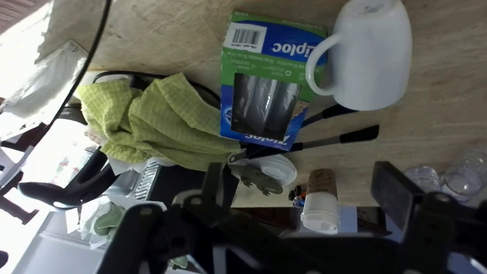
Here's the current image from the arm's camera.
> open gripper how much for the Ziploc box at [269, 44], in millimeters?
120 millimeters
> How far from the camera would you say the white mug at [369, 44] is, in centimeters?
29.6 centimeters
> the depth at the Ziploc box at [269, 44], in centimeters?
33.3 centimeters
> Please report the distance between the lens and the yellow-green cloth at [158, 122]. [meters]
0.518 meters
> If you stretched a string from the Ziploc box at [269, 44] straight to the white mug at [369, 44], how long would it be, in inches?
4.3 inches
